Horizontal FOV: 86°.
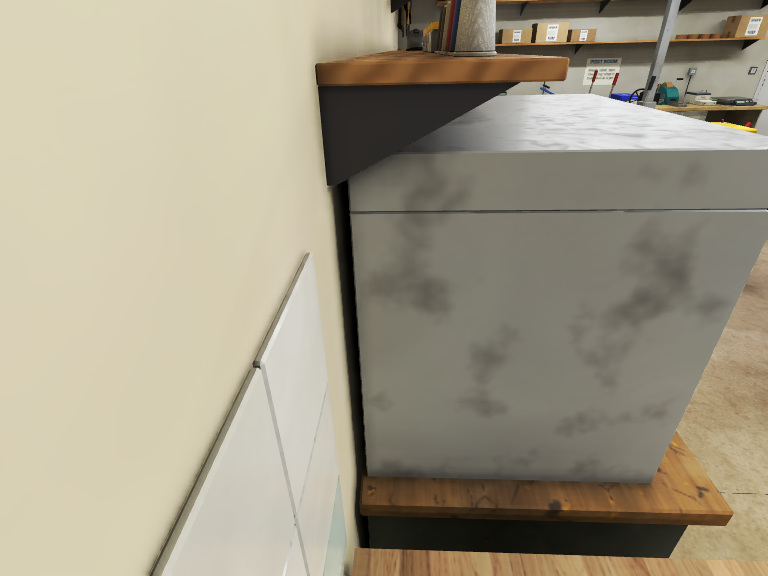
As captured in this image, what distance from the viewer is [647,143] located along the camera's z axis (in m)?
0.47

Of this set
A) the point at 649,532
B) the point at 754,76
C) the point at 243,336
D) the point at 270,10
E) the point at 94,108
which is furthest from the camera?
the point at 754,76

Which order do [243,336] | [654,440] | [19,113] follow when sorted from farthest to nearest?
[654,440] > [243,336] > [19,113]

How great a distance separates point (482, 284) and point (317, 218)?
0.797ft

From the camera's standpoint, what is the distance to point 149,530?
14.1 centimetres

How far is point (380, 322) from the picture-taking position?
57.9 centimetres

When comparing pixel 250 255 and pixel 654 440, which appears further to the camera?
pixel 654 440

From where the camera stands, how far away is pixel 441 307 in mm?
562

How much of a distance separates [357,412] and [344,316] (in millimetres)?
256

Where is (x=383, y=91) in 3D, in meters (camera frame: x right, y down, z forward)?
(-0.001, -0.195, 0.410)

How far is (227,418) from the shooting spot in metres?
0.20

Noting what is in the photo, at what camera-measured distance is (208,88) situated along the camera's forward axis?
0.599ft

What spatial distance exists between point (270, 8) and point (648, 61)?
651.2cm

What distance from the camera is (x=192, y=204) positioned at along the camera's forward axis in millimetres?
169

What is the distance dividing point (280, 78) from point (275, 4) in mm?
45

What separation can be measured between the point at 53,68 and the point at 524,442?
2.406 ft

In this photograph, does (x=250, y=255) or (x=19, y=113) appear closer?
(x=19, y=113)

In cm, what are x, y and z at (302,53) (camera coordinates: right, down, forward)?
(-6.9, -19.8, 35.0)

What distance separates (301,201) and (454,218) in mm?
216

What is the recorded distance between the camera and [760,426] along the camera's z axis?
1.89 m

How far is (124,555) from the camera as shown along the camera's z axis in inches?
5.05

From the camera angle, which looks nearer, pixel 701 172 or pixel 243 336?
pixel 243 336

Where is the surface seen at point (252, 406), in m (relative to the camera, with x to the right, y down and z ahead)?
(-0.069, 0.062, 0.217)
